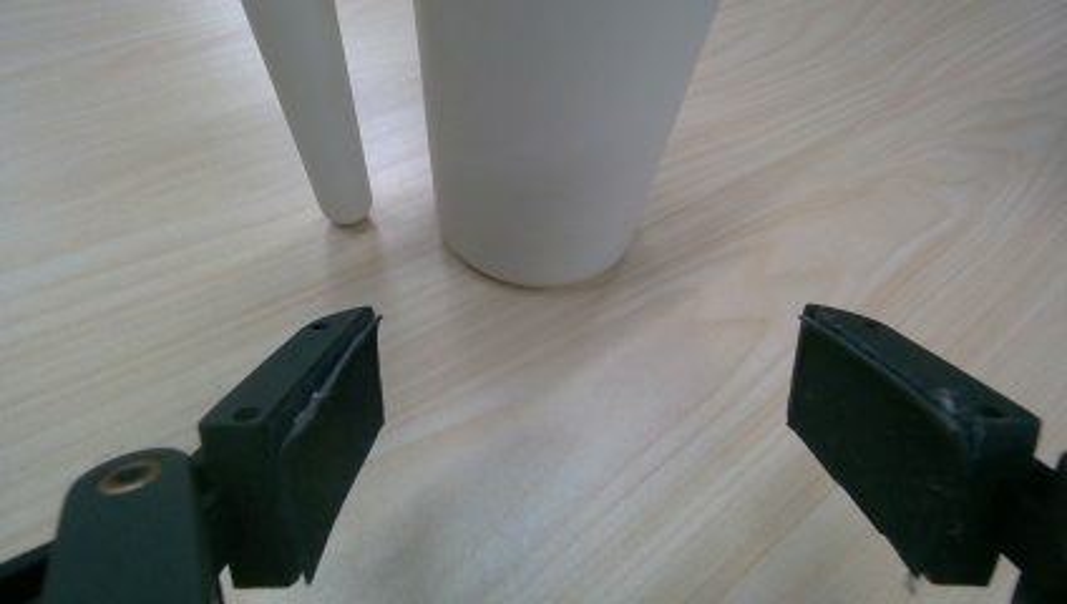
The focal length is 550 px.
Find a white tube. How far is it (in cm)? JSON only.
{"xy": [295, 23], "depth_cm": 12.9}
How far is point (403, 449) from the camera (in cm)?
14.4
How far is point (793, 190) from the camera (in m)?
0.223
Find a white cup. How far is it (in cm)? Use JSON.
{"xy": [557, 76], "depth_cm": 11.4}
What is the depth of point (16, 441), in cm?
13.7
